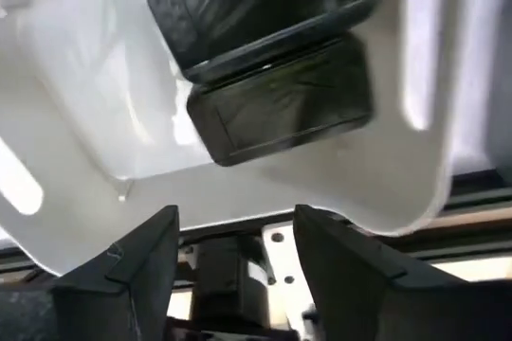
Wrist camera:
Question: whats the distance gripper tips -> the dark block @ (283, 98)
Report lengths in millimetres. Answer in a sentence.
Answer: The gap between the jaw tips and the dark block @ (283, 98) is about 44 millimeters.

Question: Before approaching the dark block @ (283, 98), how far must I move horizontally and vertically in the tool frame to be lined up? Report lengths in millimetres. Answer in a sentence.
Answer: In gripper coordinates, pointing the fingers straight at the dark block @ (283, 98) calls for a shift of 12 millimeters to the right and 42 millimeters up.

